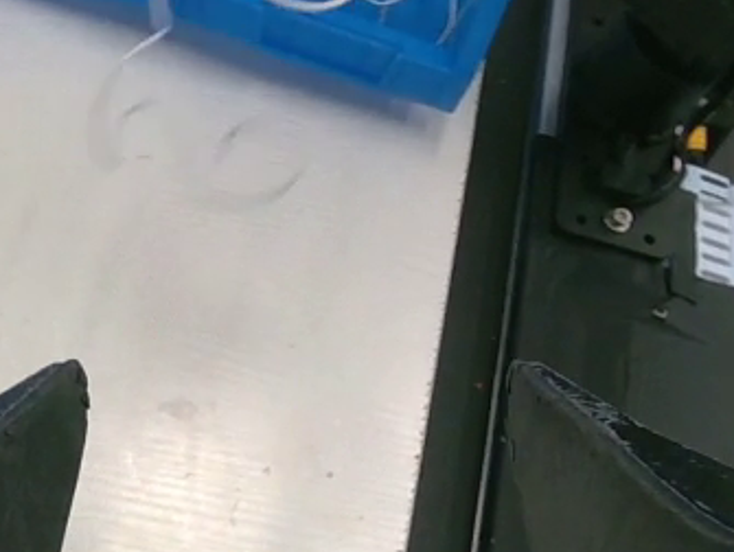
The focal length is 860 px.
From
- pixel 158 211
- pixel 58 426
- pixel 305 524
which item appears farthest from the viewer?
pixel 158 211

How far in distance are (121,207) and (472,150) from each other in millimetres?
197

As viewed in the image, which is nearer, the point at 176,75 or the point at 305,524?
the point at 305,524

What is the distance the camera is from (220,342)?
40.4 centimetres

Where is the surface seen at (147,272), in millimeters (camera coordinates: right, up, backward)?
(-106, 2, -408)

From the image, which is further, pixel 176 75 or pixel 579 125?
pixel 579 125

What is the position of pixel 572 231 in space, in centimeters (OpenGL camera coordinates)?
(10.9, 2.4, -47.0)

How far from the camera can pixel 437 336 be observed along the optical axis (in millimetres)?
436

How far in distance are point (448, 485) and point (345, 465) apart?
50mm

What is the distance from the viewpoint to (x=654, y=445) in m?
0.106

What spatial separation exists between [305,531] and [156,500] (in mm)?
67

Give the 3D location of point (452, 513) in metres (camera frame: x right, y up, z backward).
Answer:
(0.039, -0.111, -0.404)

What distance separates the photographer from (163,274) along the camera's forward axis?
0.410 metres

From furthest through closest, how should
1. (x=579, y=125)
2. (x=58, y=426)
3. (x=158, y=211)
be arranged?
(x=579, y=125) > (x=158, y=211) > (x=58, y=426)

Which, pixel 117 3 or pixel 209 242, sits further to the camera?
pixel 117 3

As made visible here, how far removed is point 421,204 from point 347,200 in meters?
0.041

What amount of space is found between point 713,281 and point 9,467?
0.446m

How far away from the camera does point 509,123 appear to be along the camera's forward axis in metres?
0.504

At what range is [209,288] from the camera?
413 millimetres

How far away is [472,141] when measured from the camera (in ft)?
1.614

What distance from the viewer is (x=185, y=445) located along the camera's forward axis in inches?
15.03

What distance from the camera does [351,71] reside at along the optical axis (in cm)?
44.9

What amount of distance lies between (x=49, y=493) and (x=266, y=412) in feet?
0.898
